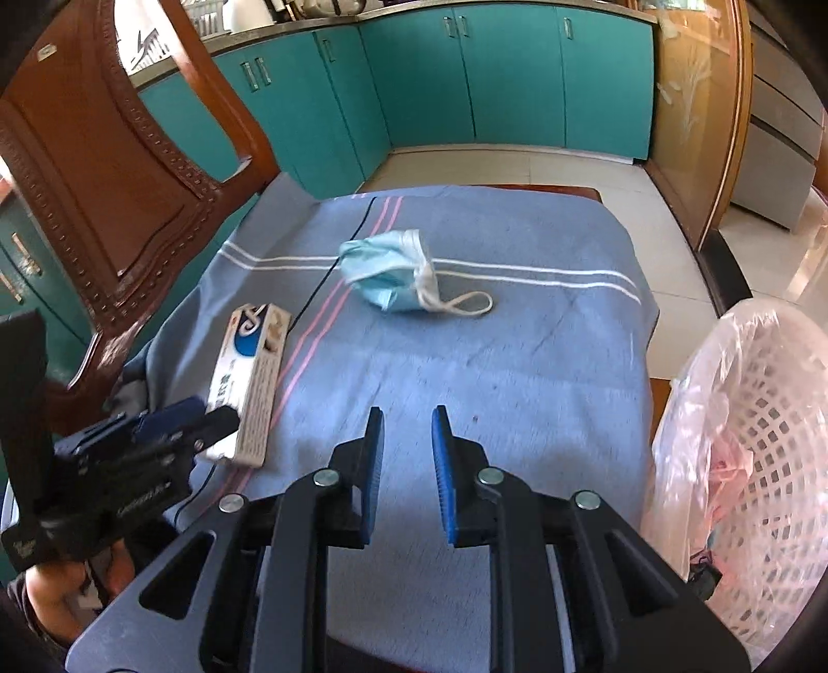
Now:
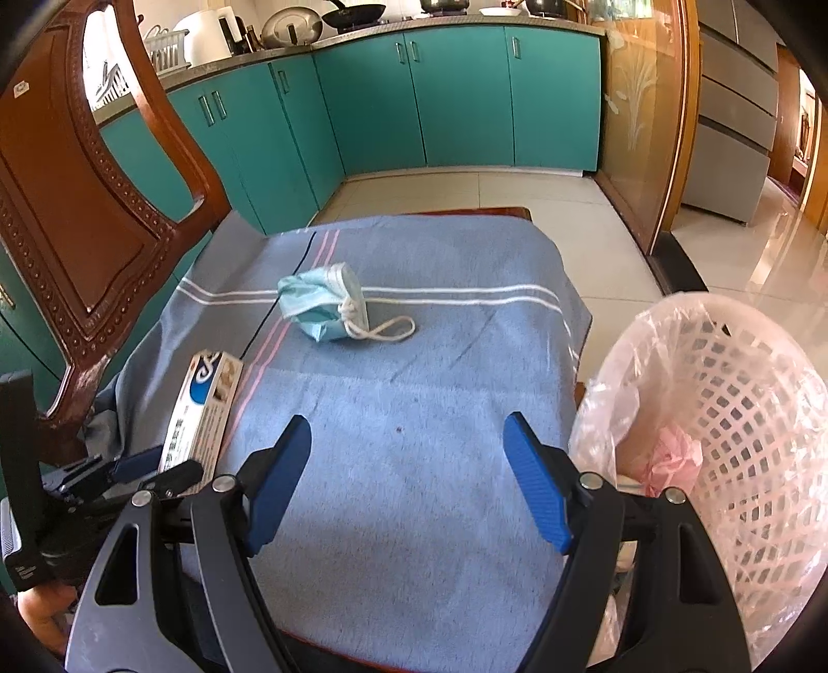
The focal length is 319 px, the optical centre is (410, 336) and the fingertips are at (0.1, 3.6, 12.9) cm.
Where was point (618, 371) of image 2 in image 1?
[709, 373]
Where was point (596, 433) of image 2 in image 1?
[695, 438]
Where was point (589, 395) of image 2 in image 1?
[680, 395]
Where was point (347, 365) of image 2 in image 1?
[416, 342]
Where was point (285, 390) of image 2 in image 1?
[343, 367]
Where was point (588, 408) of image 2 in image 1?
[685, 411]
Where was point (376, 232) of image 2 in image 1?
[443, 201]
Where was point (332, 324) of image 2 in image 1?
[403, 291]
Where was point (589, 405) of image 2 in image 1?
[686, 407]
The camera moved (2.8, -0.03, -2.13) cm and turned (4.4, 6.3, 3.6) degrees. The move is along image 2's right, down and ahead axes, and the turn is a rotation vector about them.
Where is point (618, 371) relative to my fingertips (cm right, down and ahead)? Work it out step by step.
In image 1: (709, 373)
Lens distortion: too large to triangulate
Depth ≈ 13.7 cm
Right of the camera ≈ 10.6 cm
Down from the camera ≈ 1.8 cm
From the fingertips = (right, down, depth) - fingertips = (10.6, 1.8, 13.7) - (0.1, 3.6, 12.9) = (10.5, -1.8, 0.8) cm
Between the fingers? no
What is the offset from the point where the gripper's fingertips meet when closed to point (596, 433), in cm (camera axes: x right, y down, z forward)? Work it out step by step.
In image 1: (695, 438)
Lens distortion: too large to triangulate
Depth ≈ 11.8 cm
Right of the camera ≈ 8.2 cm
Down from the camera ≈ 4.3 cm
From the fingertips = (right, down, depth) - fingertips = (8.2, 4.3, 11.8) - (0.1, 3.6, 12.9) = (8.1, 0.7, -1.1) cm
Between the fingers? no
